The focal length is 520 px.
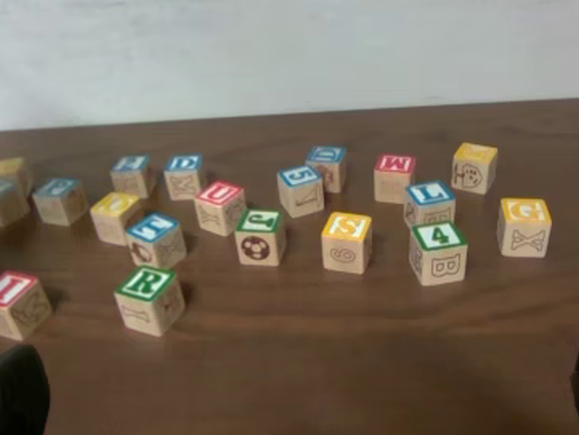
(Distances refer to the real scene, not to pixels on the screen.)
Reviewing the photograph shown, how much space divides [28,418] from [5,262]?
37.9cm

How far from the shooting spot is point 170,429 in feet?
0.92

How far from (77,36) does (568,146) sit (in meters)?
0.53

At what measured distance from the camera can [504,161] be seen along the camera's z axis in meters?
0.48

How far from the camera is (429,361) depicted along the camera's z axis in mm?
300

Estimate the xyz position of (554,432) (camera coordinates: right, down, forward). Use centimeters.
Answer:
(13.0, 10.5, 25.6)

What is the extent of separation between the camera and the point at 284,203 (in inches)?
17.03

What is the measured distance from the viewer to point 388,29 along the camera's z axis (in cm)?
55.5

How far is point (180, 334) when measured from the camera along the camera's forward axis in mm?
336

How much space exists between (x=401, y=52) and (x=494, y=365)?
1.256 ft

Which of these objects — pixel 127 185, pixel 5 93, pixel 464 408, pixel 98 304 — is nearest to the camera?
pixel 464 408

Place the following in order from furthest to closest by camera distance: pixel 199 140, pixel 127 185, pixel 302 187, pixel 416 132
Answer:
pixel 199 140 → pixel 416 132 → pixel 127 185 → pixel 302 187

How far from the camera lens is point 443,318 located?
12.80 inches

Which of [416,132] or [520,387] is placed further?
[416,132]

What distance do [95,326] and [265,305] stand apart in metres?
0.11

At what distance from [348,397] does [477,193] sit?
0.752 ft

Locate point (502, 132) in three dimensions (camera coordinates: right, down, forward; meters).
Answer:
(0.219, -0.087, 0.524)

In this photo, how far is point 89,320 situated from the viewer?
1.168 ft

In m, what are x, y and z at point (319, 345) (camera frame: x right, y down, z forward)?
(0.019, 0.077, 0.317)

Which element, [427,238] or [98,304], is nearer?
[427,238]

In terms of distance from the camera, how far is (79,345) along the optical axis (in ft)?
1.11

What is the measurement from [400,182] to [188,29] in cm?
30.8

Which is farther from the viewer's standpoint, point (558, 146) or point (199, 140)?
point (199, 140)
